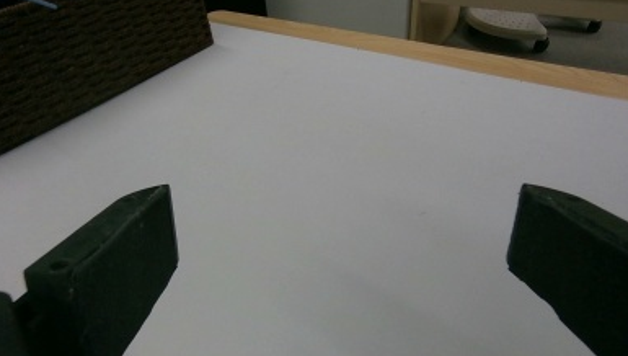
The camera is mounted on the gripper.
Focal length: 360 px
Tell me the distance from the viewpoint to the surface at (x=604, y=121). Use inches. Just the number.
12.2
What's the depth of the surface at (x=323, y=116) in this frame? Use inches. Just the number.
14.3
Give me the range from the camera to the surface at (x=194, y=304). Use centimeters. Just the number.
22.4
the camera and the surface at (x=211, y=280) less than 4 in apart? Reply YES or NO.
NO.
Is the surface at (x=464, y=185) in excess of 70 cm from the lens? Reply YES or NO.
NO.
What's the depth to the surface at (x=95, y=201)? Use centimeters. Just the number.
30.3
